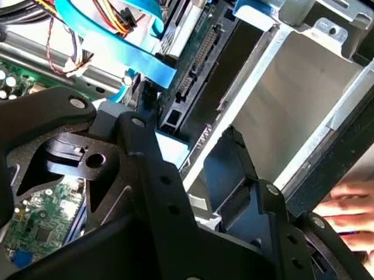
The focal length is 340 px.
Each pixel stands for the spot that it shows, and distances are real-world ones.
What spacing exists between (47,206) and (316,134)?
29.8 cm

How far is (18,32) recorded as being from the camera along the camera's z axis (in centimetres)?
28.3

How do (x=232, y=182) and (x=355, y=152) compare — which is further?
(x=355, y=152)

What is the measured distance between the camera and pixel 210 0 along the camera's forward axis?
155 millimetres

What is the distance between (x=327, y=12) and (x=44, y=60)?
0.23 metres

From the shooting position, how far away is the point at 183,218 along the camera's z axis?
8.0 cm

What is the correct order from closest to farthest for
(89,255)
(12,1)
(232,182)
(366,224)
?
1. (89,255)
2. (232,182)
3. (12,1)
4. (366,224)

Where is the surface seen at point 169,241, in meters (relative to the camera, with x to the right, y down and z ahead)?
(-0.004, 0.022, 0.072)

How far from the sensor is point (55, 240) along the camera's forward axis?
1.276 ft

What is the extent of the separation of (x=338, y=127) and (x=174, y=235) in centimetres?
12.5

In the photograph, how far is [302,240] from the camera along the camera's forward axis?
3.92 inches

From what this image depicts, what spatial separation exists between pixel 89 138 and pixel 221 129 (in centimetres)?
8.9

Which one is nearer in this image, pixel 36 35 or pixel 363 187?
pixel 36 35

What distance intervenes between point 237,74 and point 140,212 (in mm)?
105

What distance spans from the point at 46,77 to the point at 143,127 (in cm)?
21.6

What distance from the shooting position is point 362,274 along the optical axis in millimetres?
105

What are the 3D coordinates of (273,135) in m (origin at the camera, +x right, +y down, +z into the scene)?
(0.061, -0.003, 0.247)

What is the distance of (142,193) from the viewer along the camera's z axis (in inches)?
3.28

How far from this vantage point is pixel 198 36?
6.32 inches

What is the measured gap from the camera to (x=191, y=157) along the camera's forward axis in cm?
18.9

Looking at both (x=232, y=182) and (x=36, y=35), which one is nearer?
(x=232, y=182)

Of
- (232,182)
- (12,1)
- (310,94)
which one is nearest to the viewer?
(232,182)

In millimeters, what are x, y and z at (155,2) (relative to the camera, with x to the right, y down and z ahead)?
(-18, -76, 191)
